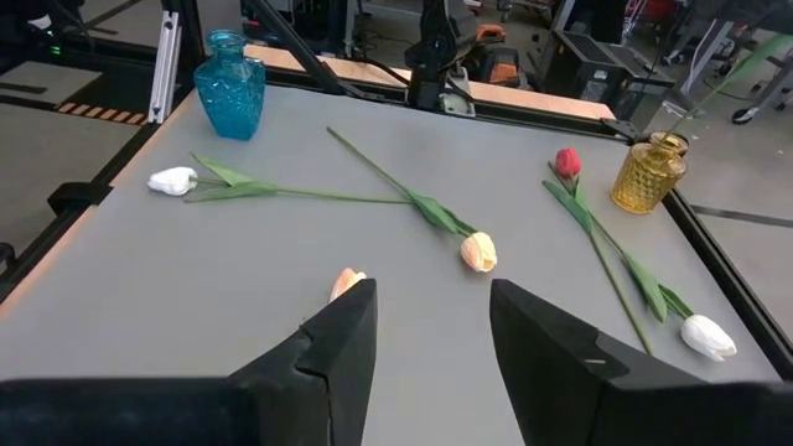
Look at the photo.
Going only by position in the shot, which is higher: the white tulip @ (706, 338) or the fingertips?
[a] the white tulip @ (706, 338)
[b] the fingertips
[b] the fingertips
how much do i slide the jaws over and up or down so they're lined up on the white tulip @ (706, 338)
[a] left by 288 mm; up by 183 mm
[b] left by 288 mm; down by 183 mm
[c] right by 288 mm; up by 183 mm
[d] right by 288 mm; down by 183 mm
[d] right by 288 mm; down by 183 mm
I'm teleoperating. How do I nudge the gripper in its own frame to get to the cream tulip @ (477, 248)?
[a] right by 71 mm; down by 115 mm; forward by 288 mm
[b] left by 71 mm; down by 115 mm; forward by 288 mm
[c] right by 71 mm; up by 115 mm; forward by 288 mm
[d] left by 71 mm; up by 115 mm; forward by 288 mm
[a] right by 71 mm; down by 115 mm; forward by 288 mm
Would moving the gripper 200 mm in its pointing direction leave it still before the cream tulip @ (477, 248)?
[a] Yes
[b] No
[a] Yes
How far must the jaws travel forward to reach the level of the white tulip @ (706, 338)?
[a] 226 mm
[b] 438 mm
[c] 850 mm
[a] 226 mm
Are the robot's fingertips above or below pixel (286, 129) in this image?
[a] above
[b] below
[b] below
